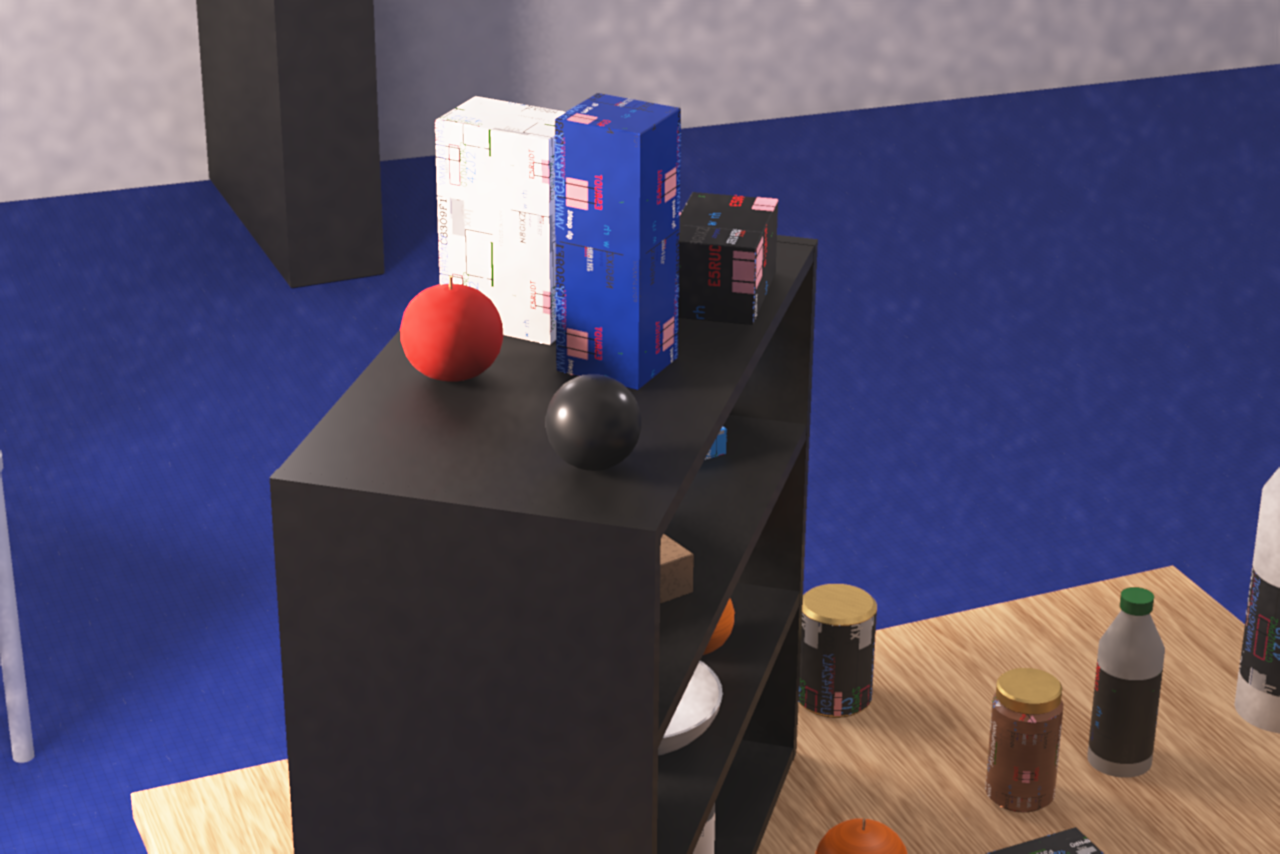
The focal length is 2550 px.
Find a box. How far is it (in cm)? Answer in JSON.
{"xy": [617, 238], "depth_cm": 184.8}
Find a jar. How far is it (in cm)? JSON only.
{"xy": [1024, 740], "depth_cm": 226.5}
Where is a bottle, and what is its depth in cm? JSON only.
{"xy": [1127, 689], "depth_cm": 231.5}
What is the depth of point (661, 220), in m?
1.866
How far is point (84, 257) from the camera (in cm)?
499.2
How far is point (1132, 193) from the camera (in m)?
5.344
